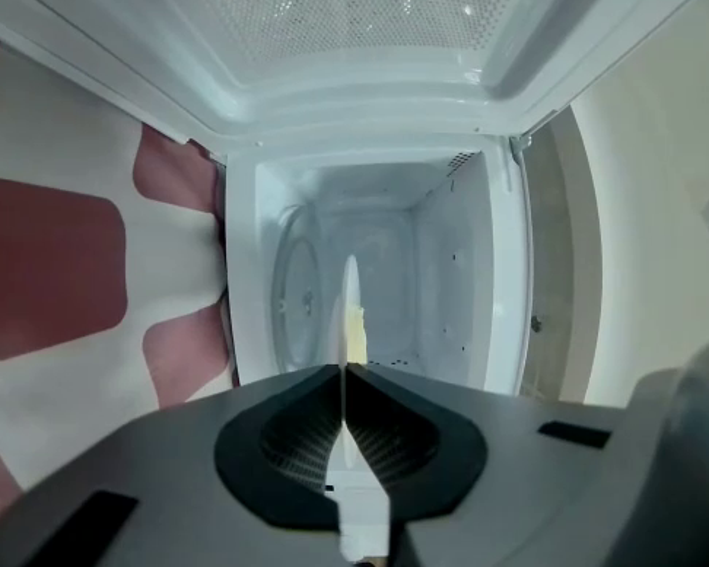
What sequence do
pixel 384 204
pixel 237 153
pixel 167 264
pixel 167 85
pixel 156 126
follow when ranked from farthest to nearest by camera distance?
pixel 384 204, pixel 237 153, pixel 167 264, pixel 156 126, pixel 167 85

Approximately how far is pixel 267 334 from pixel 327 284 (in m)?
0.243

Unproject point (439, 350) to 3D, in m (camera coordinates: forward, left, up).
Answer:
(0.327, -0.130, -0.103)

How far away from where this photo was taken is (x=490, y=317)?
157 millimetres

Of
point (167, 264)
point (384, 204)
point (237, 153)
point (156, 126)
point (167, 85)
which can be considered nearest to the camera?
point (167, 85)

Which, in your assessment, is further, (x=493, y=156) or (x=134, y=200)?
(x=493, y=156)

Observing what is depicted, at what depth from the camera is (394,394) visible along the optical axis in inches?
3.13

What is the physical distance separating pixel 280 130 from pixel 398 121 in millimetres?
75

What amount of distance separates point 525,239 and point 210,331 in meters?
0.256

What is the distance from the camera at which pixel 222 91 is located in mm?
77

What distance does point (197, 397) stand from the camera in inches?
5.39

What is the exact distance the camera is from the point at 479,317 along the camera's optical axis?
6.86 inches

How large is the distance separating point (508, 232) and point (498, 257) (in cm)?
2.0

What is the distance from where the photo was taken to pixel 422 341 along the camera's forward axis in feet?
1.286

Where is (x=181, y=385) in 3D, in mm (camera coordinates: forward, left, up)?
(123, 117, -75)

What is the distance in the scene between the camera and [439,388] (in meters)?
0.080

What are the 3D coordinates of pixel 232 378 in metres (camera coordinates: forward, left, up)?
(0.183, 0.111, -0.091)

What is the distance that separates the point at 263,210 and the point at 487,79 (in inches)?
6.81

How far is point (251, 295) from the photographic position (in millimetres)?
160

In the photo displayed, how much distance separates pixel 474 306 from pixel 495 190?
98 millimetres

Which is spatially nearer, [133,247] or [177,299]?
[133,247]

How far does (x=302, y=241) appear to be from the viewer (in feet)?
0.840
